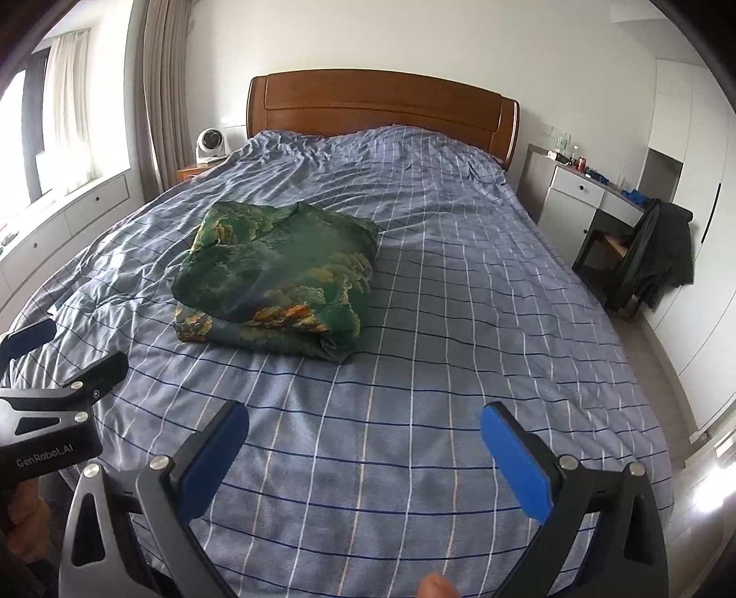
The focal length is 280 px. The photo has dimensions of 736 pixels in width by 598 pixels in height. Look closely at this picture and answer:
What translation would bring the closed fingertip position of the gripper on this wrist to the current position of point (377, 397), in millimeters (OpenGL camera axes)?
(15, -51, -175)

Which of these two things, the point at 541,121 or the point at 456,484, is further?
the point at 541,121

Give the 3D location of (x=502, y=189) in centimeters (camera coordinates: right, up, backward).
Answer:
(66.3, 61.3, -114.0)

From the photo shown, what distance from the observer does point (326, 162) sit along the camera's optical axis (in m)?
1.28

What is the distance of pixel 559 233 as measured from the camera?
1.45m

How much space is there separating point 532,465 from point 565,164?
2.02 meters

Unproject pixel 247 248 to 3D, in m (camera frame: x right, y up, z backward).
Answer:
(-0.154, 0.093, -0.351)

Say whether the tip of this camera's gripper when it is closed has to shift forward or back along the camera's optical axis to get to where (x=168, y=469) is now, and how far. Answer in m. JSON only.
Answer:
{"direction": "back", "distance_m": 0.070}

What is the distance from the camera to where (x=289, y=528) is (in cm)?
19.4

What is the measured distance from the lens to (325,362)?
34.7cm

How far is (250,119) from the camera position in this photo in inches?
61.33

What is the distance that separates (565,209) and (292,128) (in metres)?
1.85

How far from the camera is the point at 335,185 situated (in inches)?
38.79

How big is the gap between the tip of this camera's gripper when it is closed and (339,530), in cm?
16.5

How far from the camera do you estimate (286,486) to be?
0.730 feet

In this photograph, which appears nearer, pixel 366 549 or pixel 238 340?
pixel 366 549

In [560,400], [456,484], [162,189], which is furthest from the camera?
[162,189]

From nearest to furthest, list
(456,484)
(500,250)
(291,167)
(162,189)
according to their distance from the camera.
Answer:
(456,484) → (500,250) → (291,167) → (162,189)

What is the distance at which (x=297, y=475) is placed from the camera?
0.23 meters

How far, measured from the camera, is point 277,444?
10.01 inches

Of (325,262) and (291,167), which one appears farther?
(291,167)

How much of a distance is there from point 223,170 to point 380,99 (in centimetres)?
107.1

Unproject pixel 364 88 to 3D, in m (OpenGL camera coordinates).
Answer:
(0.009, 1.461, -1.375)

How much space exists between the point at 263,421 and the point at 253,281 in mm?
159

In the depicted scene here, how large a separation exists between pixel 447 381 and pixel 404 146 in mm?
1365

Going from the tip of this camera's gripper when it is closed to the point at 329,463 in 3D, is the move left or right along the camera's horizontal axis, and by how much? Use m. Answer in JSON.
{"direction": "left", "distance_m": 0.033}

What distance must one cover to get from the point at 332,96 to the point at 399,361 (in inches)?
72.93
